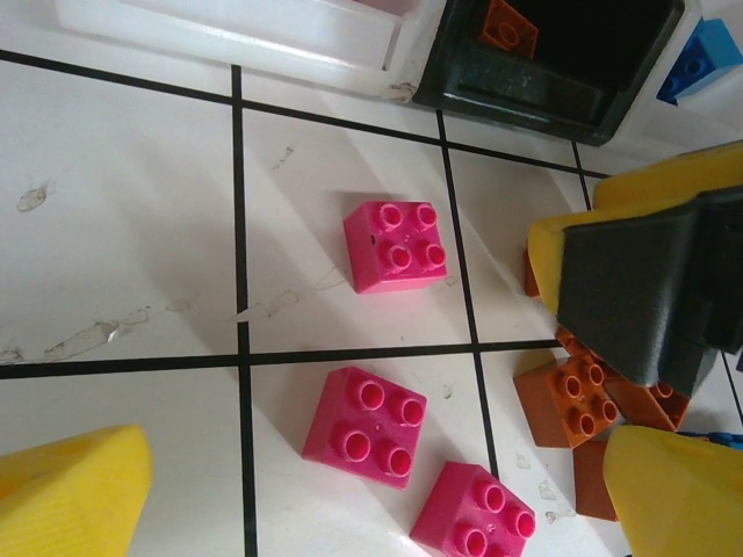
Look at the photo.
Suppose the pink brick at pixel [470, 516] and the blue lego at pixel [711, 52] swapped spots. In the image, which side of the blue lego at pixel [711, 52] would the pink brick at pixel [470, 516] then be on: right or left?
Right
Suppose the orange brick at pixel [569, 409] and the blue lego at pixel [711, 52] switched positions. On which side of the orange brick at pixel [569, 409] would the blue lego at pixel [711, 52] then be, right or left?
Left
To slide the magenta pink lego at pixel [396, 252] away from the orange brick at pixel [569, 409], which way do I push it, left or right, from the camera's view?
Left
